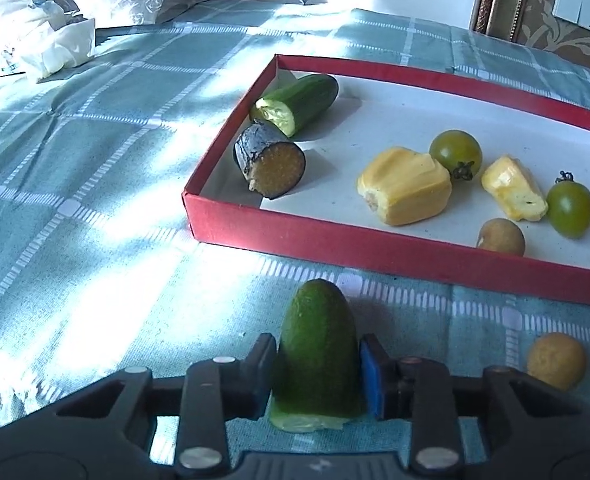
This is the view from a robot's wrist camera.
Question: what depth is the red tray at (441, 263) at
Answer: 18.6 cm

Question: i need the depth for pixel (254, 171)
Answer: 22.1 cm

Question: State how much farther from the camera pixel (555, 63) is than the checked bench cloth at (62, 225).
Answer: 22.8 cm

Question: What is the depth value of pixel (170, 323)?
Answer: 18.3 cm

